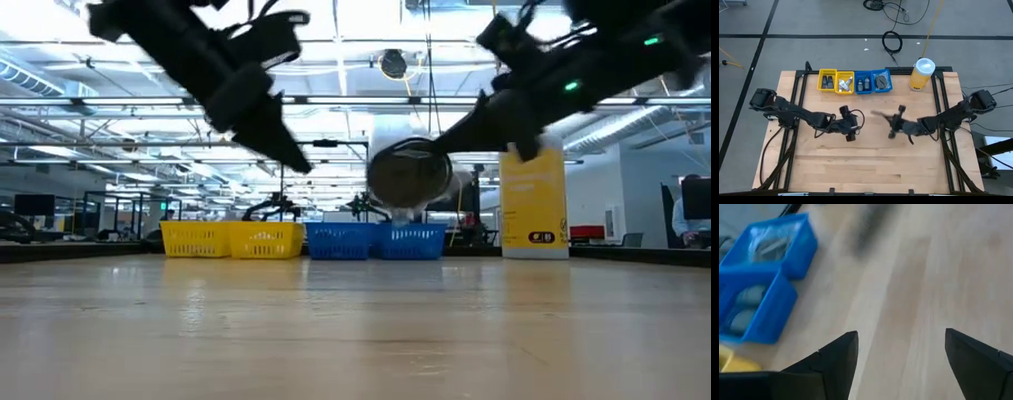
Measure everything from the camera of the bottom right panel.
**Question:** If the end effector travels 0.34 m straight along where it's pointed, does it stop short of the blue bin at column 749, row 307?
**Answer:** no

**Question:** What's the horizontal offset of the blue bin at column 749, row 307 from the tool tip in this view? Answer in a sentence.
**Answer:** The sideways correction needed to align the end effector with the blue bin at column 749, row 307 is 21.2 cm left.

